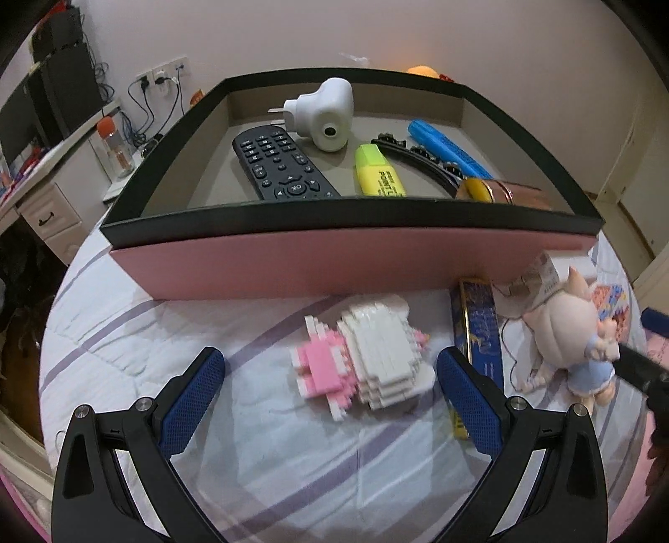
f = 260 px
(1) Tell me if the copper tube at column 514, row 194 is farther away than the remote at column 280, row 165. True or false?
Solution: False.
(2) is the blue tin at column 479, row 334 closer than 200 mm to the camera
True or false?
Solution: True.
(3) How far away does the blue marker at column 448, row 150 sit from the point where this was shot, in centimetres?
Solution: Depth: 18.0 cm.
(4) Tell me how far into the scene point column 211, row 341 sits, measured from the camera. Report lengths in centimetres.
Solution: Depth: 11.1 cm.
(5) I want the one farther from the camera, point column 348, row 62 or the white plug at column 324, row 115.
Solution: Point column 348, row 62 sits farther back.
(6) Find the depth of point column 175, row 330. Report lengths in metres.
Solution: That's 0.113 m.
